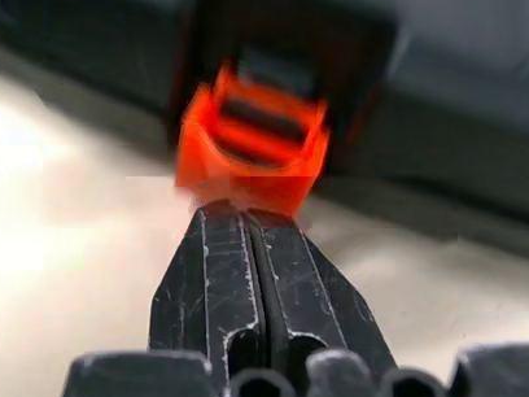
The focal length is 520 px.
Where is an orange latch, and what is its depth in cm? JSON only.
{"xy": [254, 143], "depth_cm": 9.6}
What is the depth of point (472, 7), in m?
0.10
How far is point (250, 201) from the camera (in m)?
0.10
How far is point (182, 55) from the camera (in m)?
0.10
